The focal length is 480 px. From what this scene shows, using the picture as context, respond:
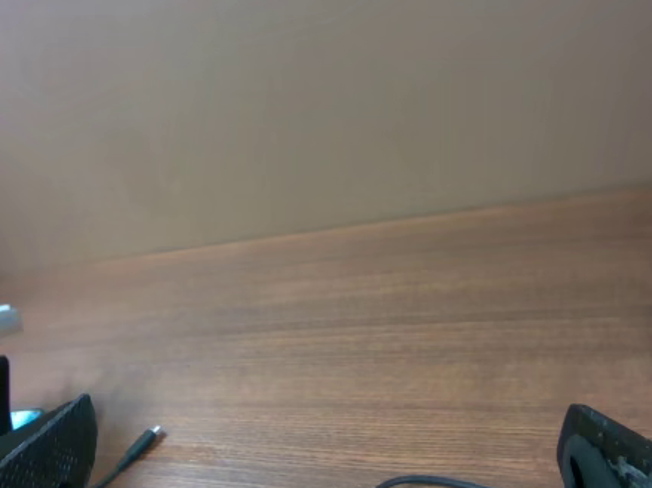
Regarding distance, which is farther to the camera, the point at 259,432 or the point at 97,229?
the point at 97,229

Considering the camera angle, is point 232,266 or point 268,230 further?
point 268,230

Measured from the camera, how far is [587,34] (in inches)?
19.13

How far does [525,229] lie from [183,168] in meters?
0.459

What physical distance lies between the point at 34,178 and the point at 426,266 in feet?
2.097

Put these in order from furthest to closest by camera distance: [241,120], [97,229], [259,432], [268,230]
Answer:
[97,229], [268,230], [241,120], [259,432]

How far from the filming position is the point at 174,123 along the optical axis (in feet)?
2.150

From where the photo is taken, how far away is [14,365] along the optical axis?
1.827ft

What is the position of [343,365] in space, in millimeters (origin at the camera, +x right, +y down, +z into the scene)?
(15, 101, 399)

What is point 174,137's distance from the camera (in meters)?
0.665

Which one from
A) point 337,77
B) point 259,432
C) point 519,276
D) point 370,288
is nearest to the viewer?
point 259,432

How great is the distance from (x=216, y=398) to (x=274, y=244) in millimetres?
297

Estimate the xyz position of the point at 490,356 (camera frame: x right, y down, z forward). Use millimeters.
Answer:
(125, 85, 362)

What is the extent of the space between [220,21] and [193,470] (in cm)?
48.7

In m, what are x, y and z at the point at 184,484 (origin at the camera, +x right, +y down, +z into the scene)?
(-0.098, 0.167, 0.330)

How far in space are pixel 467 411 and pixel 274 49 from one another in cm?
45.3

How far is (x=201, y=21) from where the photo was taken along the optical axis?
579 mm

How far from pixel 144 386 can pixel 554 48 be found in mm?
531

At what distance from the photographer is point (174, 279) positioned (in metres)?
0.659

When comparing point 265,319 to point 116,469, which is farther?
point 265,319

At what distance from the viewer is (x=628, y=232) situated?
18.12 inches

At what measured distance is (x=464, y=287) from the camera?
45.3 cm

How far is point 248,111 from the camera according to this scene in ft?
2.033
